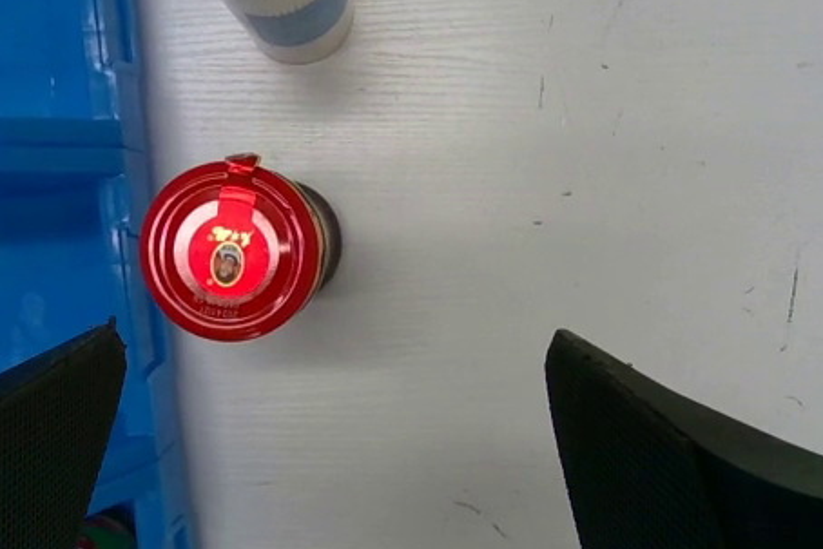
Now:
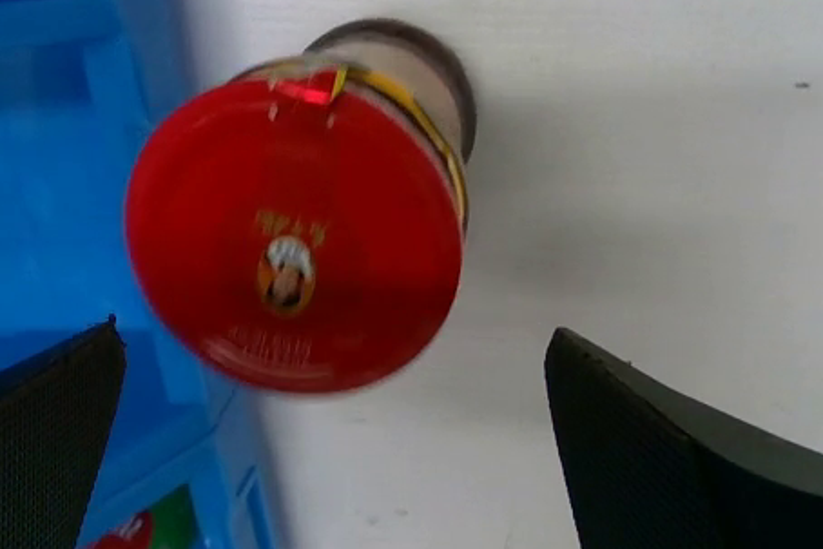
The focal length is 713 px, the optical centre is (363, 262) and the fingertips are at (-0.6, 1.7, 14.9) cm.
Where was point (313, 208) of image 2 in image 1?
[243, 225]
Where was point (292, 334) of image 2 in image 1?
[230, 296]
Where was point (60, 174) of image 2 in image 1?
[53, 290]
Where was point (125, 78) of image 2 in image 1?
[123, 203]
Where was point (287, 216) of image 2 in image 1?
[229, 229]
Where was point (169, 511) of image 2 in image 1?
[110, 539]
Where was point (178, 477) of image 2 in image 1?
[130, 489]
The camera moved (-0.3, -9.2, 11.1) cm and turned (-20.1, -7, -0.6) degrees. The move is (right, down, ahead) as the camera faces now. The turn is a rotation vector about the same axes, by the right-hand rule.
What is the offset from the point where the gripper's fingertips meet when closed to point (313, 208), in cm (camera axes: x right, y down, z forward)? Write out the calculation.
In image 1: (243, 225)
Lens distortion: small
With the camera's turn undone = (243, 225) rotated by (20.1, 7, 0.6) degrees = (328, -41)
Parallax in y = -41 - 208 = -249 px
Pixels from centre = -41 - 262 = -303 px
Depth = (focal length * move down - pixels from centre * move ahead) / parallax = (713 * (-9.2) - (-303) * 11.1) / (-249) = (-6559.6 - (-3363.3)) / (-249) = -3196.3 / (-249) = 12.8 cm
Right of the camera = (x - centre x) * depth / focal length = (313 - 363) * 12.8 / 713 = -0.9 cm
Down from the camera = (y - centre y) * depth / focal length = (208 - 262) * 12.8 / 713 = -1.0 cm
From the fingertips = (right, down, depth) - fingertips = (-0.9, -1.0, 12.8) - (-0.6, 1.7, 14.9) = (-0.3, -2.7, -2.1) cm
Would closing now pinch that exact spot? no
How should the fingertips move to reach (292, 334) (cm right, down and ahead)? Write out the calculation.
In image 1: (230, 296)
Lens distortion: small
With the camera's turn undone = (230, 296) rotated by (20.1, 7, 0.6) degrees = (316, 39)
Parallax in y = 39 - 334 = -295 px
Pixels from centre = 39 - 262 = -223 px
Depth = (focal length * move down - pixels from centre * move ahead) / parallax = (713 * (-9.2) - (-223) * 11.1) / (-295) = (-6559.6 - (-2475.3)) / (-295) = -4084.3 / (-295) = 13.8 cm
Right of the camera = (x - centre x) * depth / focal length = (292 - 363) * 13.8 / 713 = -1.4 cm
Down from the camera = (y - centre y) * depth / focal length = (334 - 262) * 13.8 / 713 = 1.4 cm
From the fingertips = (right, down, depth) - fingertips = (-1.4, 1.4, 13.8) - (-0.6, 1.7, 14.9) = (-0.8, -0.3, -1.1) cm
Would closing now pinch that exact spot? maybe
